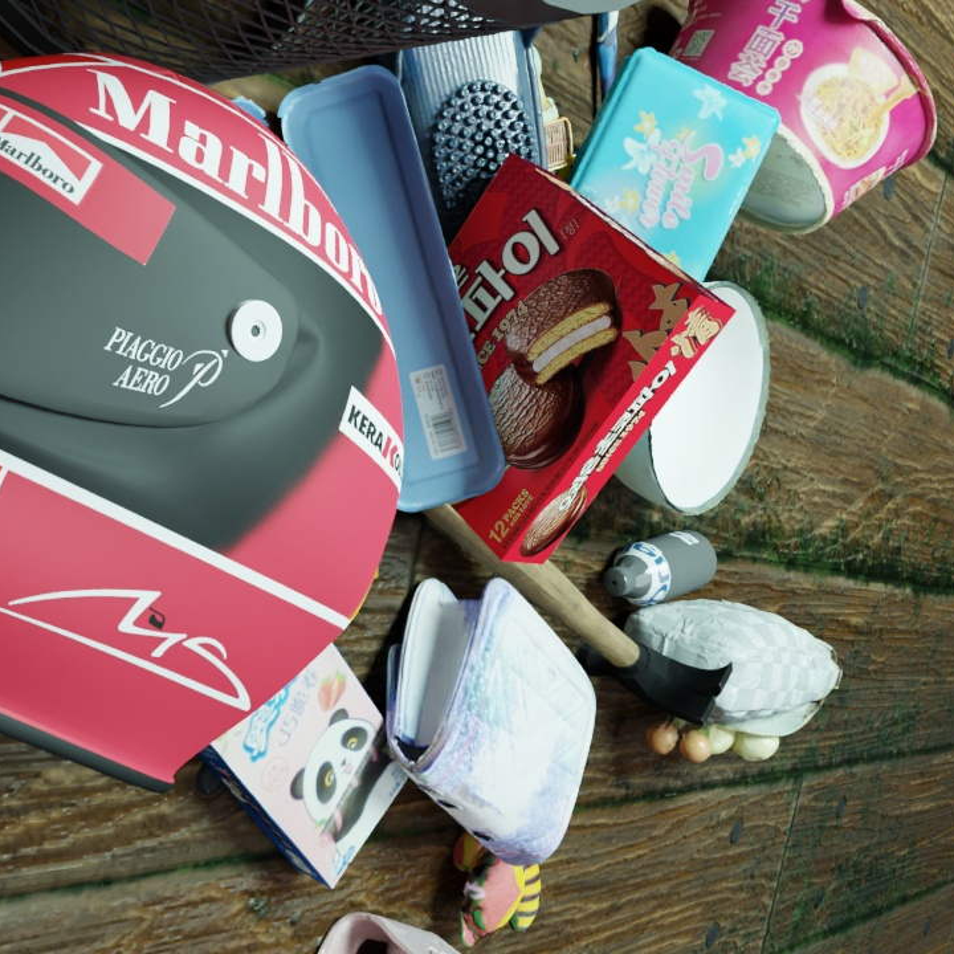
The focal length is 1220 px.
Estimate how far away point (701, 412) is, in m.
0.78
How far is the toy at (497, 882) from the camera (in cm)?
80.7
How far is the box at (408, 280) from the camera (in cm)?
56.4
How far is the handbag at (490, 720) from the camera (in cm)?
73.0
